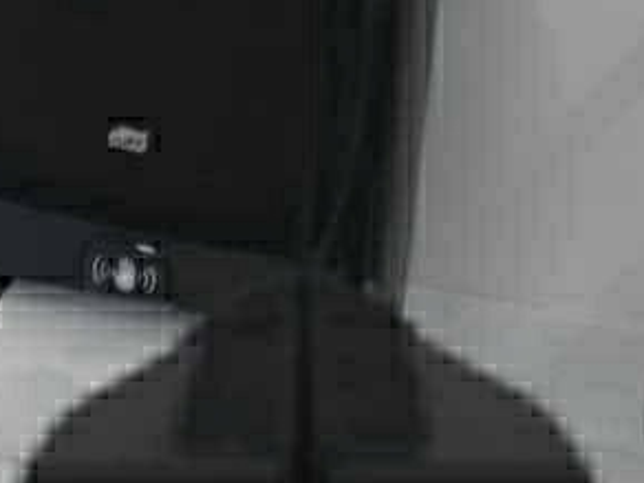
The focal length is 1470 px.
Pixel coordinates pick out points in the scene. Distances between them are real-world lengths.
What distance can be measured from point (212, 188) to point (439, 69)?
0.205m

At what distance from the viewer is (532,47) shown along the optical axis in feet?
3.118

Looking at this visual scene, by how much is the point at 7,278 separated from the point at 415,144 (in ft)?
0.893

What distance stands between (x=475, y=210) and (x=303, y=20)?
0.811 feet

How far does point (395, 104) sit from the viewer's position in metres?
0.849

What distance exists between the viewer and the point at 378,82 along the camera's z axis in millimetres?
833

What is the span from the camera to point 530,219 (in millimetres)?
990

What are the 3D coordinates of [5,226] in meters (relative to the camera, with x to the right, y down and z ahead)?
(-0.194, -0.009, 0.898)

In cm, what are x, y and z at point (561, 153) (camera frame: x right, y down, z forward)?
(15.8, -5.8, 96.9)

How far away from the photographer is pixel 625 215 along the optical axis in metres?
0.973

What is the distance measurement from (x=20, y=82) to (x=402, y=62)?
223 millimetres

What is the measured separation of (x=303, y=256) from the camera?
83.0 centimetres

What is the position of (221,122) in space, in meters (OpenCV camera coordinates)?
(-0.057, -0.068, 0.833)

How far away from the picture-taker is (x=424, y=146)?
99.2cm

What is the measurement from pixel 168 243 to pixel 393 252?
0.140 m

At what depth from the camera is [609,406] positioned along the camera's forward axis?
1.014 meters

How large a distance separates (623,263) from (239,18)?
33.4 cm

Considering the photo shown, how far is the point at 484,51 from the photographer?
95.9 centimetres
